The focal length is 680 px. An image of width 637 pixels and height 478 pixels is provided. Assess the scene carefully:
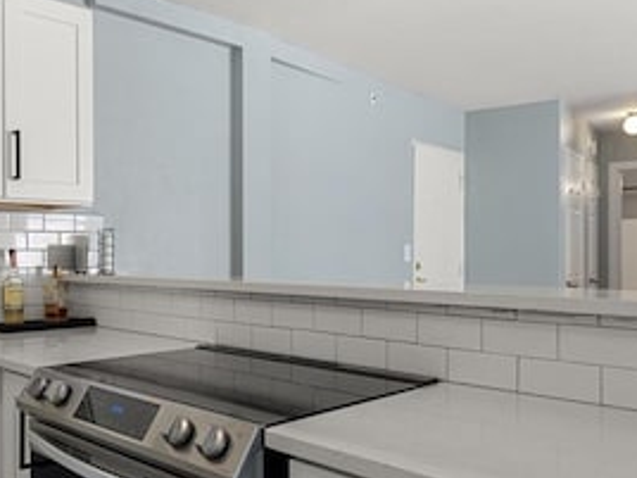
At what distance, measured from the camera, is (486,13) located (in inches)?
157

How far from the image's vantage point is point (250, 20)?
377cm

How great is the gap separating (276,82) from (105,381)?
302cm

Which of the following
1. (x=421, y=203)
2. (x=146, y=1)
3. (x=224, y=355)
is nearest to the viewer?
(x=224, y=355)

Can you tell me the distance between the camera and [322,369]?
1798mm

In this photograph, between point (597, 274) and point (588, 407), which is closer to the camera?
point (588, 407)

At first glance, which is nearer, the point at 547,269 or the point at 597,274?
the point at 547,269

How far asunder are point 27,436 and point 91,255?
119cm

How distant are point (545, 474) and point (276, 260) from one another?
314cm

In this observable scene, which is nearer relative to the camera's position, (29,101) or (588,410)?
(588,410)

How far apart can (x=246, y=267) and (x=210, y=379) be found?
2172 millimetres

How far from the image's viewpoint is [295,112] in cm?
443

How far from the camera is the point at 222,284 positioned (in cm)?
214

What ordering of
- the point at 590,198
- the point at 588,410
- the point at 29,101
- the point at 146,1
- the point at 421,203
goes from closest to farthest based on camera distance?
1. the point at 588,410
2. the point at 29,101
3. the point at 146,1
4. the point at 421,203
5. the point at 590,198

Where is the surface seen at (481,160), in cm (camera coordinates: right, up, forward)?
(138, 71, 675)

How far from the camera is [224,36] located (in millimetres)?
3689

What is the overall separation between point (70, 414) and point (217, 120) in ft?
8.13

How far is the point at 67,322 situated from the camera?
2.51 m

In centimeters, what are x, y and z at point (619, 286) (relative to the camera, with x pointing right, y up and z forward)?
(288, -48, 780)

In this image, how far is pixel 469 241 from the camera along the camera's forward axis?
6.74m

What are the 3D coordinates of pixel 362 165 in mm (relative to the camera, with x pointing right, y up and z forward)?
(265, 531, 5145)

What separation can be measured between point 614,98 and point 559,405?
5324 mm

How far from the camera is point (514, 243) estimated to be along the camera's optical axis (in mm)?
6536
